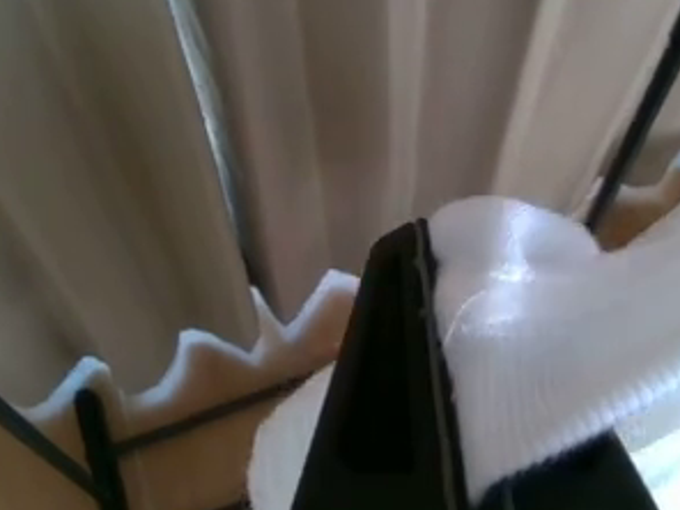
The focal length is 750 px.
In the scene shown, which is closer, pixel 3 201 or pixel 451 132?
pixel 3 201

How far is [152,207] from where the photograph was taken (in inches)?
39.36

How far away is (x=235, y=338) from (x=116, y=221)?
35.7 centimetres

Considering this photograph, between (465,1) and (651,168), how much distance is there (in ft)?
2.264

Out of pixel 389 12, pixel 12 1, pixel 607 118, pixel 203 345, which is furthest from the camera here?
pixel 203 345

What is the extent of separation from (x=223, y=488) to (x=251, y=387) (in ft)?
0.580

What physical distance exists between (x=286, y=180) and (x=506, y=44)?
331mm

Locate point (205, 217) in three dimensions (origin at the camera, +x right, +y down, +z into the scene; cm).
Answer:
(-17.2, -4.8, 98.7)

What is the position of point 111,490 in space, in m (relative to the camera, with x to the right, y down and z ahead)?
(-0.357, 0.371, 1.188)

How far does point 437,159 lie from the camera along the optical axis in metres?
1.186

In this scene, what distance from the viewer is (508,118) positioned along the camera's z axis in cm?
106.1

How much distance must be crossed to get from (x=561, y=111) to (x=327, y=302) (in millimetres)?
529

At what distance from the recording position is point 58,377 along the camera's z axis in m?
1.256

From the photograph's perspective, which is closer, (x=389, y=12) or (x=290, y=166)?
(x=389, y=12)

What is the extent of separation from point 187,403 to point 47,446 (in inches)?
14.52

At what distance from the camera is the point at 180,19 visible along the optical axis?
745 millimetres

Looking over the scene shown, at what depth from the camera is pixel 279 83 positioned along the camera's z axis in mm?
864

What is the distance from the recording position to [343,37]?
848mm

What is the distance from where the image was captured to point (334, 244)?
50.39 inches

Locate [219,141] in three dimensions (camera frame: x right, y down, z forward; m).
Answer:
(-0.140, -0.134, 0.902)

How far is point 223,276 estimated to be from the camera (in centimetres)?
111.0

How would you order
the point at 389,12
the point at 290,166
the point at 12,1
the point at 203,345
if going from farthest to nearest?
1. the point at 203,345
2. the point at 290,166
3. the point at 389,12
4. the point at 12,1

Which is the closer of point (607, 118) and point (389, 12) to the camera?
point (389, 12)
